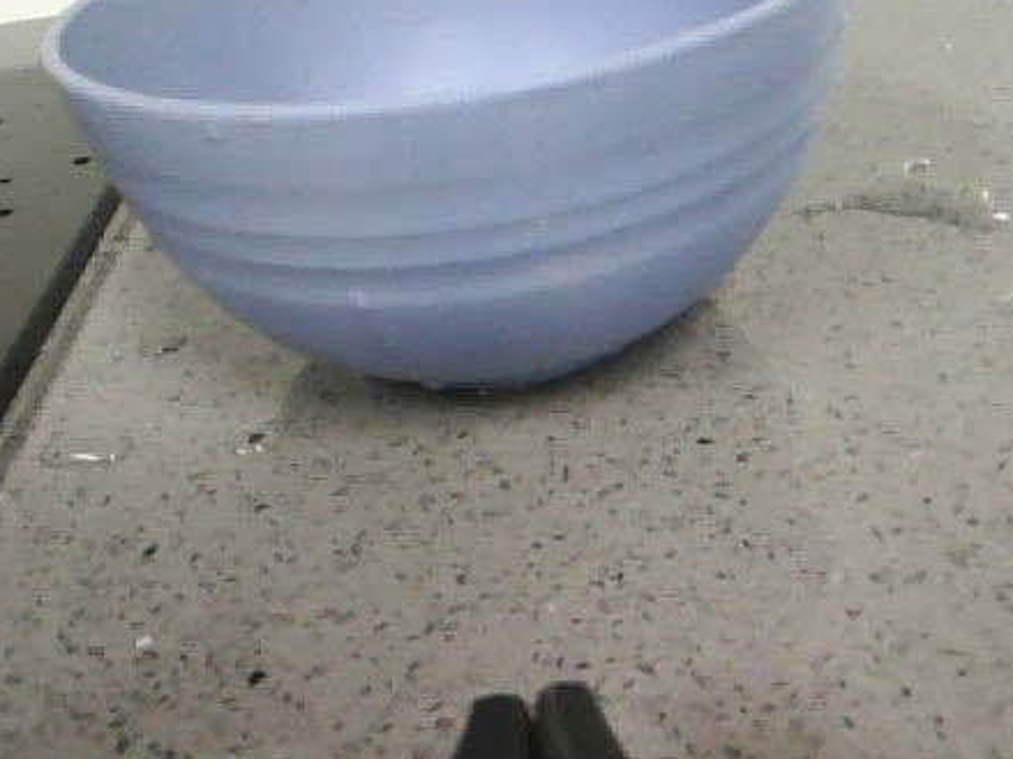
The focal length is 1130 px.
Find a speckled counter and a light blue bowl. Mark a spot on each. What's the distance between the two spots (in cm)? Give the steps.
Speckled counter: pixel (901, 633), depth ≈ 16.9 cm
Light blue bowl: pixel (464, 146), depth ≈ 15.7 cm
Gap in the image plane ≈ 9.4 cm
Depth gap = 16.9 - 15.7 = 1.2 cm
Total distance = √(gap in the image plane² + depth gap²) = √(9.4² + 1.2²) = 9.5 cm
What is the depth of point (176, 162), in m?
0.174
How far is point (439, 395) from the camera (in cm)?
23.3
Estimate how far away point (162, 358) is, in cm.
25.8
